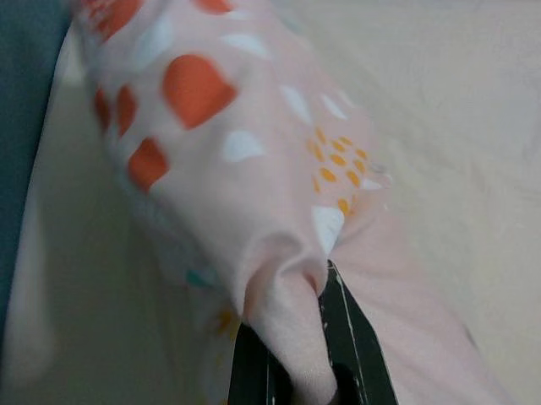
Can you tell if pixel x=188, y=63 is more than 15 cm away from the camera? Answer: No.
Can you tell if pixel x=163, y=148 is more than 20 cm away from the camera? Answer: No.
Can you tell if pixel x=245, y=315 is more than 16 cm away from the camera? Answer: No.
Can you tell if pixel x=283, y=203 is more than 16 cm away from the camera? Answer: No.
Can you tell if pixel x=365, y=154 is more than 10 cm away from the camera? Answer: Yes.
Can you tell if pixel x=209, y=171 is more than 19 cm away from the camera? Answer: No.
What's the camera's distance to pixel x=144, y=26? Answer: 13.1 cm from the camera.
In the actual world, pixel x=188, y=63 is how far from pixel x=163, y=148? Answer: Roughly 3.3 cm in a straight line.
